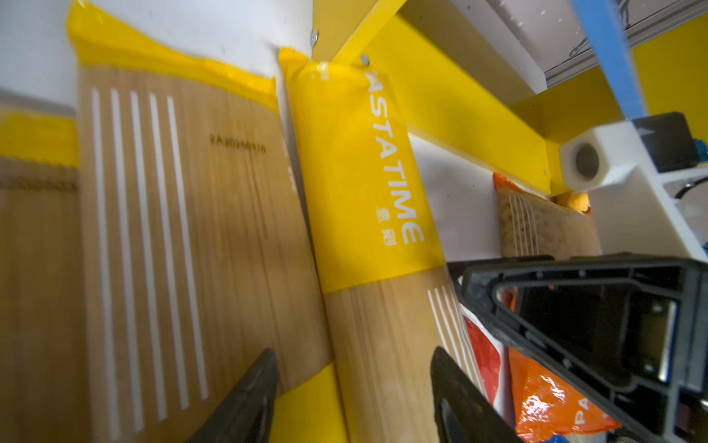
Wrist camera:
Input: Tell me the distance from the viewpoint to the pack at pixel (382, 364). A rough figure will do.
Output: ~115 millimetres
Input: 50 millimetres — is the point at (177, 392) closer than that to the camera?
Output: no
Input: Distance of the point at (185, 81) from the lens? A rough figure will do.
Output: ~111 millimetres
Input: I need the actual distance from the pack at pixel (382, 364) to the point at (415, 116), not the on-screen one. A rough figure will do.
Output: ~208 millimetres
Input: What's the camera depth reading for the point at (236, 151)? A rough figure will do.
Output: ~118 millimetres
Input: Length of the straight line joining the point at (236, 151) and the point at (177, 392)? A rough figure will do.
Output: ~91 millimetres
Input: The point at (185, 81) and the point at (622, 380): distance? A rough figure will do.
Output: ~216 millimetres
